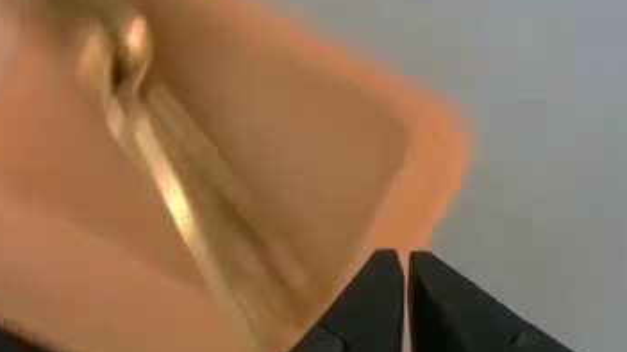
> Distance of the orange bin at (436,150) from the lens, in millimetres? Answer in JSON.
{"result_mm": 233}
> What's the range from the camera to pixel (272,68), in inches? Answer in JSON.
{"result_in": 9.2}
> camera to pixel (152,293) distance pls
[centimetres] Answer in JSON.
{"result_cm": 25.2}
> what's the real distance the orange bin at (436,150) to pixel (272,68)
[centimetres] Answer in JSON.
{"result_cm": 7.4}
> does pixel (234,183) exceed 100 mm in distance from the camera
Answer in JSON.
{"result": true}
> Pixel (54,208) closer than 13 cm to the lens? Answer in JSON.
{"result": false}
